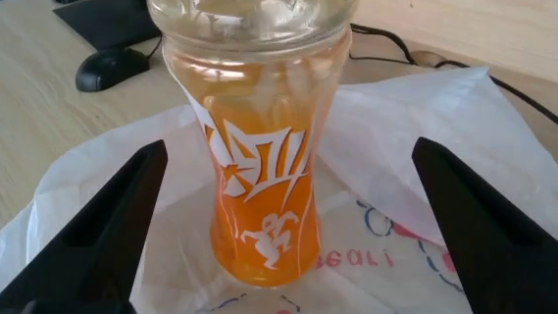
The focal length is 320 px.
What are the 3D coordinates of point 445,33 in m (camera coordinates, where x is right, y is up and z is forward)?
(0.202, 0.149, 0.395)

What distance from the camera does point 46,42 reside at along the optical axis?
0.413 meters

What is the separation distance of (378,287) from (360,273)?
0.012 meters

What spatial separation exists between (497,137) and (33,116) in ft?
1.252

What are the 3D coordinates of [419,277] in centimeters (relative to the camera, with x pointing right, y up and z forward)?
(8.6, -7.4, 19.5)

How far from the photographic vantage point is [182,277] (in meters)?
0.186

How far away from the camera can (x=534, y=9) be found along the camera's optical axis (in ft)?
1.076

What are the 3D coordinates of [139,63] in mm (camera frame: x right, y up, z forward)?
(-158, 105, 355)

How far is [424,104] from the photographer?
0.217 metres

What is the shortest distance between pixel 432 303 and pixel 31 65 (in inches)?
18.54

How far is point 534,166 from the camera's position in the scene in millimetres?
179

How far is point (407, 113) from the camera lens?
0.224m

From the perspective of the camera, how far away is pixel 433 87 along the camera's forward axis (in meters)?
0.216

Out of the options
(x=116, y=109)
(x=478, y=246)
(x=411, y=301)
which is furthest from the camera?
(x=116, y=109)

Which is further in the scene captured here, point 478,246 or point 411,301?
point 411,301

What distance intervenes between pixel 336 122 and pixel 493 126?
0.100 metres

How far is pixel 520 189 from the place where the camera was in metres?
0.183

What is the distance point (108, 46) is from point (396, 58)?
35.4 cm

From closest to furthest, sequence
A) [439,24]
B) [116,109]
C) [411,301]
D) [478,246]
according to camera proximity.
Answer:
1. [478,246]
2. [411,301]
3. [116,109]
4. [439,24]

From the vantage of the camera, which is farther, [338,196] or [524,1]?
[524,1]

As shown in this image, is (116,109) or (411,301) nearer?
(411,301)

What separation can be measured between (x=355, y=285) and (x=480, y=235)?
0.382 ft

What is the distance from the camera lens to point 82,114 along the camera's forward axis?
299mm
